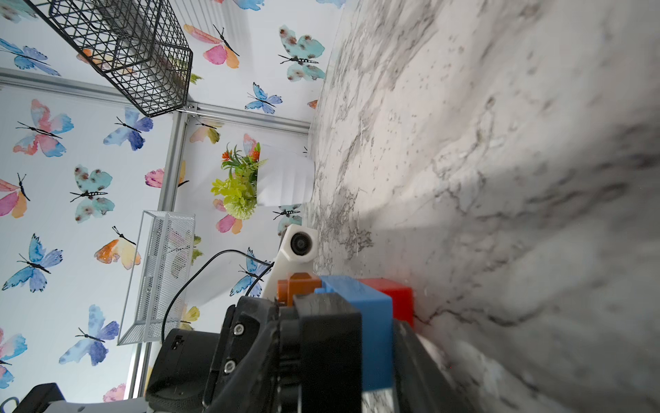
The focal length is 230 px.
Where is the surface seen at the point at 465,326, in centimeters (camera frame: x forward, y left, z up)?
(8.2, -4.7, -4.0)

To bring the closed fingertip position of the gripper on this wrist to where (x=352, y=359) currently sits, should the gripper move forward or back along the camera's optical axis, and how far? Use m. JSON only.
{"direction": "back", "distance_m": 0.025}

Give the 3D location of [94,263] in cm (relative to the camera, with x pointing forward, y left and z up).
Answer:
(63.8, 65.8, -15.1)

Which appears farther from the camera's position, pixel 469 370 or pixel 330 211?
pixel 330 211

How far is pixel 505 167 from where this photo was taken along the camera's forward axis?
0.07 metres

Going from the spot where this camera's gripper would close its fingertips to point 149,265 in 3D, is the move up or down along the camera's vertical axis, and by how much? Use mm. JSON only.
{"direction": "down", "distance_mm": 91}

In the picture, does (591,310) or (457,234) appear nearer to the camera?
(591,310)

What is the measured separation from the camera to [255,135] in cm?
75.9

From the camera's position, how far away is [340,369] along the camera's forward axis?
0.07 metres

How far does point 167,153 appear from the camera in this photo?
2.294 ft

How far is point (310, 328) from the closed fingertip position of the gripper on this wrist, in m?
0.03

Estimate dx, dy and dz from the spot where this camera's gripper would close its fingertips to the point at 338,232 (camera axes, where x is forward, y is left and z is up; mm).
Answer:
(169, -7, 22)

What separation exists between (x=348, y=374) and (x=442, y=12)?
0.15m

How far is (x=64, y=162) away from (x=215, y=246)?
0.46 meters

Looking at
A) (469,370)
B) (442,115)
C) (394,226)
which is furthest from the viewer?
(394,226)

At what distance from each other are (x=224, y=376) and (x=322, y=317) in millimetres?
118

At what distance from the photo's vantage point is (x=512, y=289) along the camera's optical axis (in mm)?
66

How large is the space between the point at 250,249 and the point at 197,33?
0.52 meters

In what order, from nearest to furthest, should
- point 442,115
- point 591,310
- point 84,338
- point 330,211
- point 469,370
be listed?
point 591,310 < point 469,370 < point 442,115 < point 330,211 < point 84,338

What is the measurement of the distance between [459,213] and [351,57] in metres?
0.25

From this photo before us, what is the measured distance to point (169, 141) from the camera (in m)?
0.71

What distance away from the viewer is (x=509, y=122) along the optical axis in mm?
71

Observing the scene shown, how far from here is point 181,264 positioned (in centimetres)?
61.6

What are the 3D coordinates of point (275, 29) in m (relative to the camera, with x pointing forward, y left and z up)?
(0.439, 0.107, 0.313)

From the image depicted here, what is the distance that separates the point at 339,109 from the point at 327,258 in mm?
188

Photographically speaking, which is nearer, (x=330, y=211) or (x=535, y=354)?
(x=535, y=354)

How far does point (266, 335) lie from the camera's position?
0.08 m
